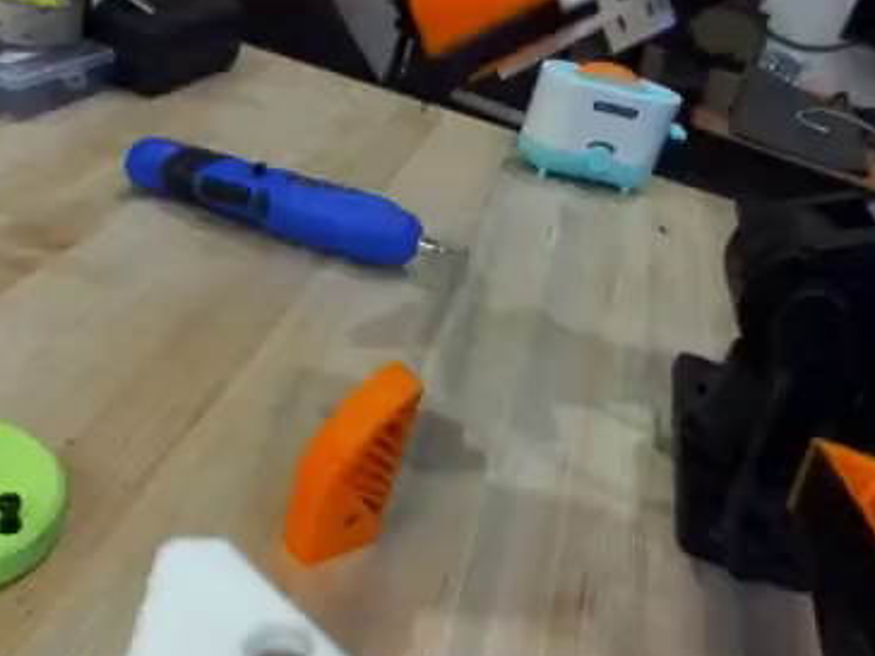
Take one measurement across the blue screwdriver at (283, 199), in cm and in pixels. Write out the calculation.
Real span ≈ 4.1 cm
Edges: (273, 233), (291, 174)
Apparent span = sqrt((291 - 273)^2 + (233 - 174)^2) = 62 px
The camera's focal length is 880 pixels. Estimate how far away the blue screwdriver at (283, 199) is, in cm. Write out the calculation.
Depth = focal length * real span / apparent span = 880 * 4.1 / 62 = 58.2 cm
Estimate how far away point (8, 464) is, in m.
0.350
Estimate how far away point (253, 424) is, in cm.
43.8
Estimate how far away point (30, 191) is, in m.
0.573
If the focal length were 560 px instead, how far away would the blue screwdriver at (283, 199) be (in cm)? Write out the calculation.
Depth = focal length * real span / apparent span = 560 * 4.1 / 62 = 37.0 cm
